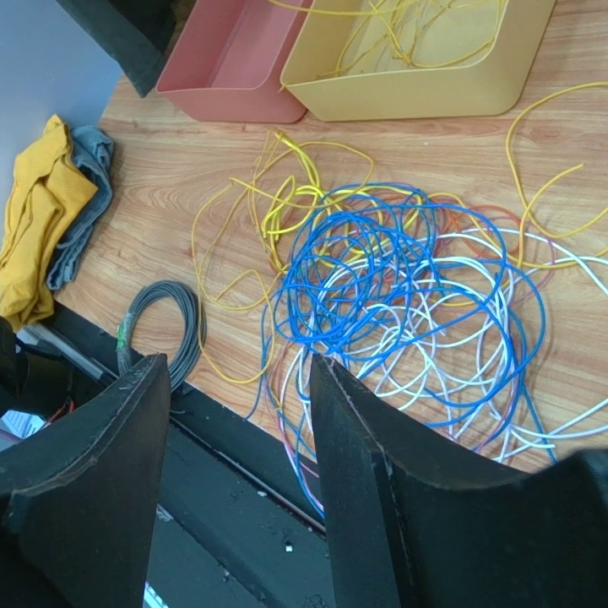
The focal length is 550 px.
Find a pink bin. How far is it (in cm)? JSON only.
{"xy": [232, 49], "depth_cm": 63.5}
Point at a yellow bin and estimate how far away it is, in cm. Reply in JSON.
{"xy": [469, 39], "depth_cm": 41.8}
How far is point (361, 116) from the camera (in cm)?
45.2
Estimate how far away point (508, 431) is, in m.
0.30
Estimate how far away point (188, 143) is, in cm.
63.3
